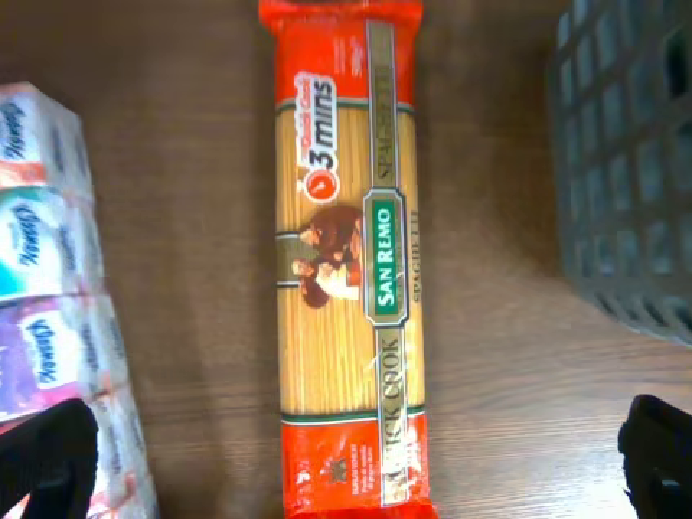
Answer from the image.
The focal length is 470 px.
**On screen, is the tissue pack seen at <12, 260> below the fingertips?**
no

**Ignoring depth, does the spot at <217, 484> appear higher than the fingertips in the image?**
no

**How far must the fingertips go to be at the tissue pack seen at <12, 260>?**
22 centimetres

